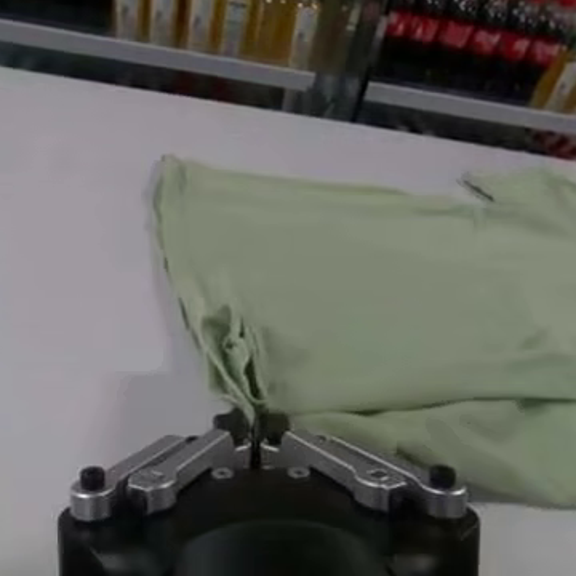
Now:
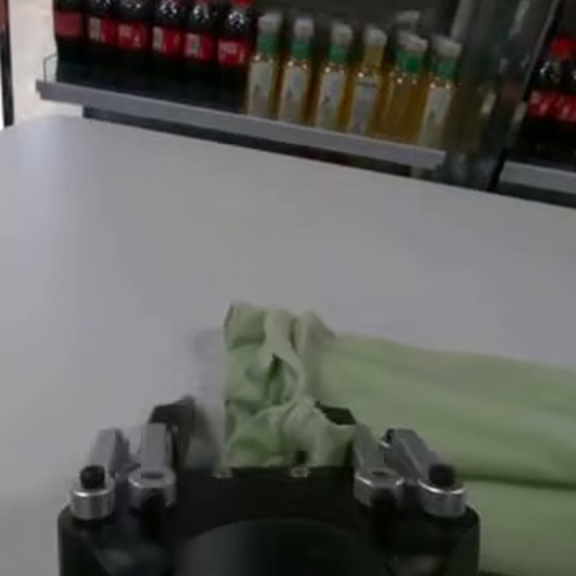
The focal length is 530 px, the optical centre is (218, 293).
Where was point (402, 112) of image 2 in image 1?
[272, 33]
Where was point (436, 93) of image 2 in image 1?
[303, 13]
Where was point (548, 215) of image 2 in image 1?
[400, 140]
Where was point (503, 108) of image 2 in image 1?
[365, 27]
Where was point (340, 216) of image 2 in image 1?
[214, 154]
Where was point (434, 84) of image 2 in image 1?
[301, 3]
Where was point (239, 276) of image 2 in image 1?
[121, 225]
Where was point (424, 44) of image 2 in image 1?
out of view
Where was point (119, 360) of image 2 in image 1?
[10, 325]
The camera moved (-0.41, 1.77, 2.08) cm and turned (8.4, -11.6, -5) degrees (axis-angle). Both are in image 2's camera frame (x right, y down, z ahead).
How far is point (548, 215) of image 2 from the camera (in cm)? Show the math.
In image 1: (400, 140)
Lens distortion: small
With the camera's turn undone = (400, 140) rotated by (-8.4, 11.6, 5) degrees = (534, 233)
Shift in y = 233 − 215 = 18 px
Pixels from centre = 233 − 293 = -60 px
Depth = (focal length × move down − pixels from centre × move ahead) ÷ shift = (530 × 1.77 − (-60) × 2.08) ÷ 18 = (938.1 − (-124.8)) ÷ 18 = 1062.9 ÷ 18 = 59.1 cm
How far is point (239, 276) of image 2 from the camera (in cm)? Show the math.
In image 1: (121, 225)
Lens distortion: small
With the camera's turn undone = (121, 225) rotated by (-8.4, 11.6, 5) degrees = (233, 300)
Shift in y = 300 − 276 = 24 px
Pixels from centre = 300 − 293 = 7 px
Depth = (focal length × move down − pixels from centre × move ahead) ÷ shift = (530 × 1.77 − 7 × 2.08) ÷ 24 = (938.1 − 14.56) ÷ 24 = 923.54 ÷ 24 = 38.5 cm
